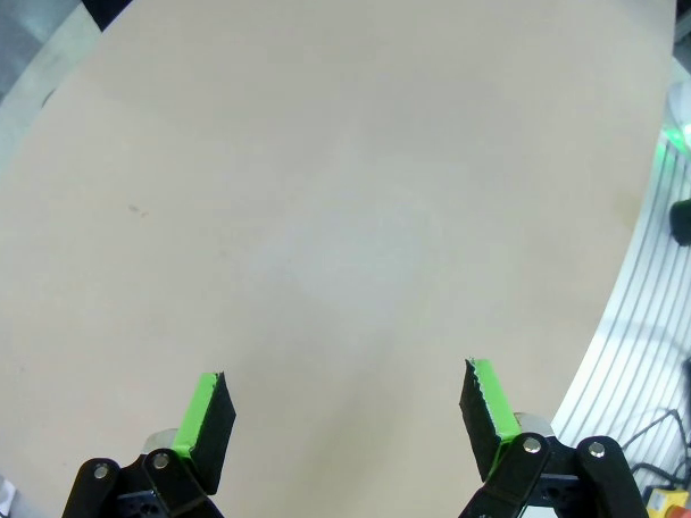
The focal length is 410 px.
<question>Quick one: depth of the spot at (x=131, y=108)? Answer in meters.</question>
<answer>about 0.34 meters</answer>
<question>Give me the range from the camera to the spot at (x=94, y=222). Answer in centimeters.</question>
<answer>about 33 centimeters</answer>
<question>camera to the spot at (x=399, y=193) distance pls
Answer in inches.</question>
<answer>about 14 inches</answer>
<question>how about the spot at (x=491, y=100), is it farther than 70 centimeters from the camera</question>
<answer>no</answer>
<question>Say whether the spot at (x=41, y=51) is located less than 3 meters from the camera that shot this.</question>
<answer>yes</answer>
